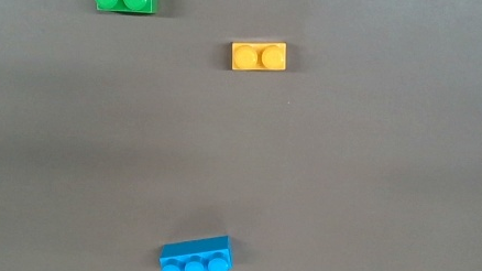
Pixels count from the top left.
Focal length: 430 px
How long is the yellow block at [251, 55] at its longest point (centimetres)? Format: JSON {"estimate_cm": 6.0}
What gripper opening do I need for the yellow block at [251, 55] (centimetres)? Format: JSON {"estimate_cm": 3.2}
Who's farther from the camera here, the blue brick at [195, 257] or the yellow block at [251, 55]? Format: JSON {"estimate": "blue brick"}
